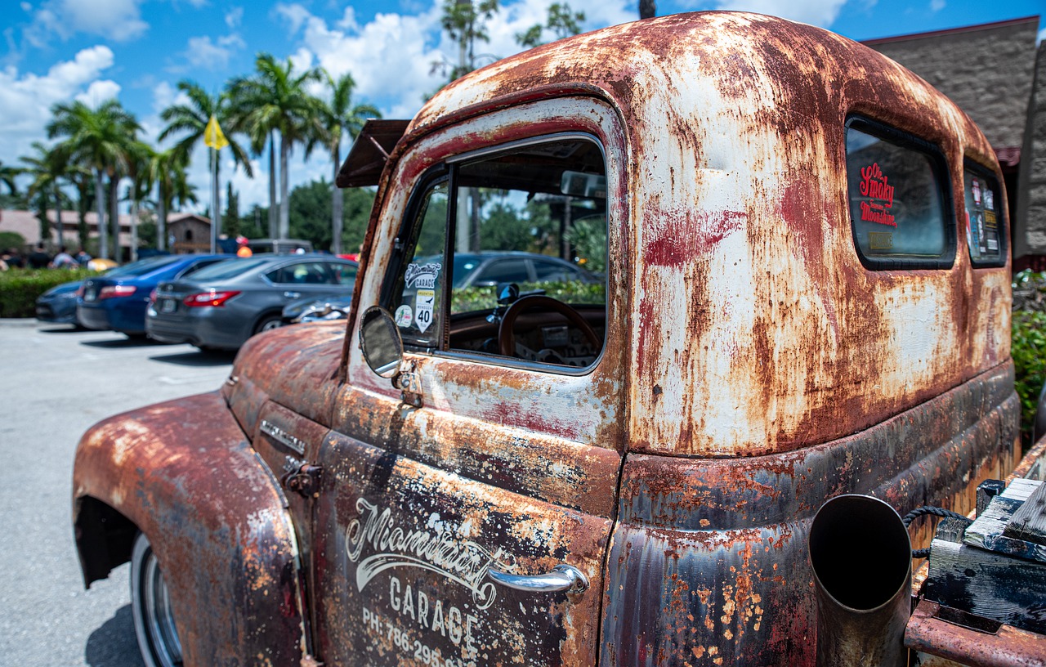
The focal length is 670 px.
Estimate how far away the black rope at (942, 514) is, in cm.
114.9
